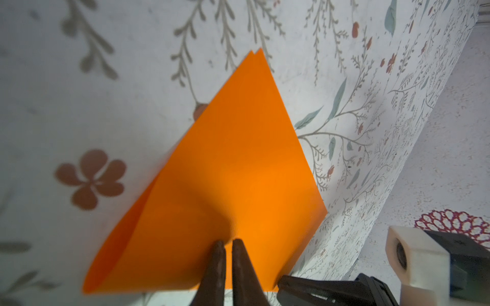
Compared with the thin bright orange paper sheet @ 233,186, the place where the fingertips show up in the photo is lower.
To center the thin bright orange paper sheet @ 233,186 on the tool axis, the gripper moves 0.2 centimeters to the right and 3.5 centimeters up.
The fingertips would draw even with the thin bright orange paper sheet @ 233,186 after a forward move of 0.8 centimeters.
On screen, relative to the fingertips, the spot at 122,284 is lower.
